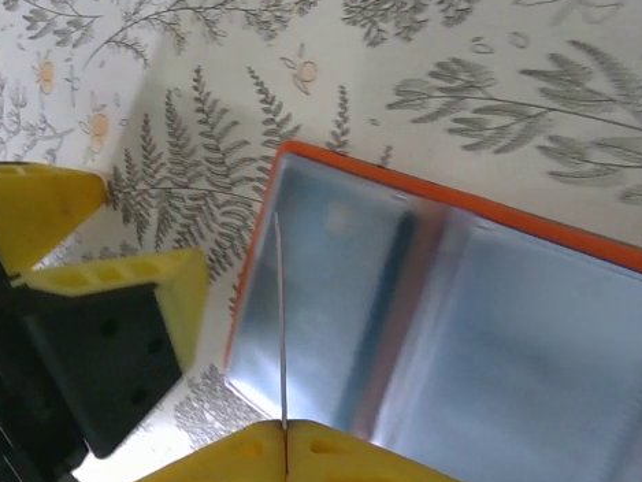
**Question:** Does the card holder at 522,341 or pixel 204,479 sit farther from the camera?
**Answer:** The card holder at 522,341

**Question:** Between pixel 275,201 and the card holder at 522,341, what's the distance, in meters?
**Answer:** 0.093 meters

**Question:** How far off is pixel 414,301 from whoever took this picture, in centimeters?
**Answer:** 16.4 centimeters

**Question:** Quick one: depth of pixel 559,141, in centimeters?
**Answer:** 15.2 centimeters

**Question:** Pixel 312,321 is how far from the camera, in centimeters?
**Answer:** 18.3 centimeters

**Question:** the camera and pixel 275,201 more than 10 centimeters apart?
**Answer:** Yes

